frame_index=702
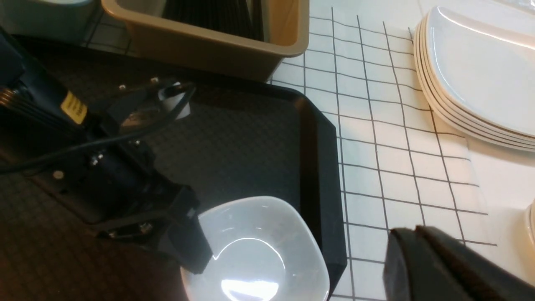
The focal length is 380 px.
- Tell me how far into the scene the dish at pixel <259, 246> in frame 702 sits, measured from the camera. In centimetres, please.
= 38.1
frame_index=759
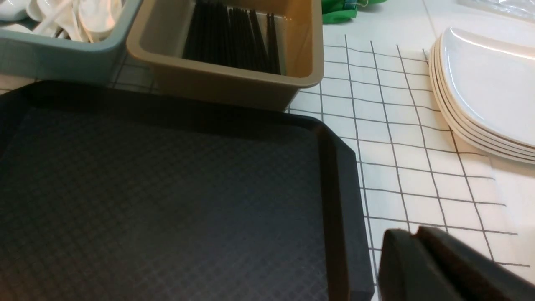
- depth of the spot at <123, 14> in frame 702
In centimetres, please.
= 39.7
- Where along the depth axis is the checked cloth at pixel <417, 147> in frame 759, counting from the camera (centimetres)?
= 53.2
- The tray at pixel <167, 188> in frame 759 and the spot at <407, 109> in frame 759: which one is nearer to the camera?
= tray at pixel <167, 188> in frame 759
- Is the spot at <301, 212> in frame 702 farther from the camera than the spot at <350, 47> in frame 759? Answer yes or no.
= no
